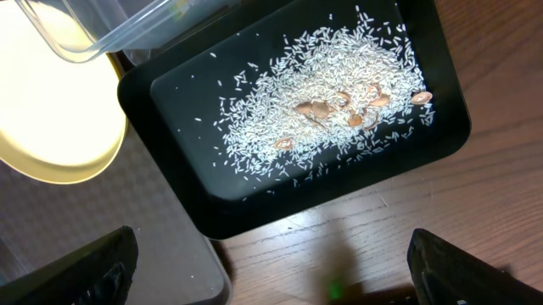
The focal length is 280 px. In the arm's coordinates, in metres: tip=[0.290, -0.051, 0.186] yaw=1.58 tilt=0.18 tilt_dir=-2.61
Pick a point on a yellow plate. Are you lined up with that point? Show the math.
Yellow plate: pixel (63, 119)
Spot straight below the gripper: (287, 133)
Error right in the picture ≈ -0.247 m
Error up in the picture ≈ 0.010 m
Picture right, in the arm's axes = (cos(yaw), sin(yaw)) = (cos(1.58), sin(1.58)) = (-0.009, 1.000)
Picture up, in the arm's axes = (-sin(yaw), cos(yaw)) = (-1.000, -0.009)
Move = error right * picture right + error up * picture up = -0.247 * (-0.009, 1.000) + 0.010 * (-1.000, -0.009) = (-0.008, -0.247) m
New position = tip + move = (0.290, -0.051) + (-0.008, -0.247) = (0.282, -0.298) m
Length of the move = sqrt((-0.008)^2 + (-0.247)^2) = 0.247 m
Lined up (within 0.02 m)? 0.247 >= 0.02, so no
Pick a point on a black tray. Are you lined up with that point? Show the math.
Black tray: pixel (166, 97)
Spot straight below the gripper: (287, 133)
Error right in the picture ≈ -0.125 m
Error up in the picture ≈ 0.034 m
Picture right, in the arm's axes = (cos(yaw), sin(yaw)) = (cos(1.58), sin(1.58)) = (-0.009, 1.000)
Picture up, in the arm's axes = (-sin(yaw), cos(yaw)) = (-1.000, -0.009)
Move = error right * picture right + error up * picture up = -0.125 * (-0.009, 1.000) + 0.034 * (-1.000, -0.009) = (-0.033, -0.125) m
New position = tip + move = (0.290, -0.051) + (-0.033, -0.125) = (0.257, -0.176) m
Length of the move = sqrt((-0.033)^2 + (-0.125)^2) = 0.129 m
Lined up (within 0.02 m)? 0.129 >= 0.02, so no
